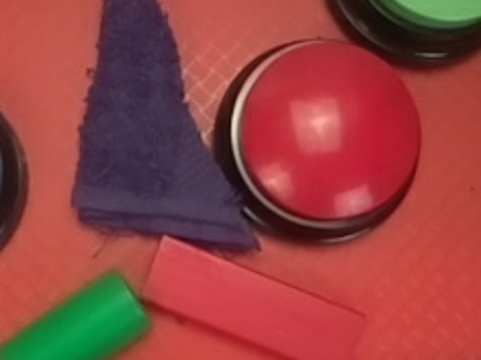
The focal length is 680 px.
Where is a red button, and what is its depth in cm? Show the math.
Location: (324, 131)
Edge pixels: (325, 39), (325, 238)
Size in the image = 238 - 39 = 199 px
Physical size: about 8.0 cm
Distance = focal length * physical size / size in the image = 680 * 8.0 / 199 = 27.3 cm
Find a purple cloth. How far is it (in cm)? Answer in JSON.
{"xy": [146, 131], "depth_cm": 28.8}
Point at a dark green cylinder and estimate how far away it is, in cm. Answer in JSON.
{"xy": [70, 338], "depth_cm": 26.9}
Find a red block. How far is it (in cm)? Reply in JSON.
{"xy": [252, 305], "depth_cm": 28.1}
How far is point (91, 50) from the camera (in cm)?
30.6
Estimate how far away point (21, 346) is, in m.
0.270
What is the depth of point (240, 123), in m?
0.269
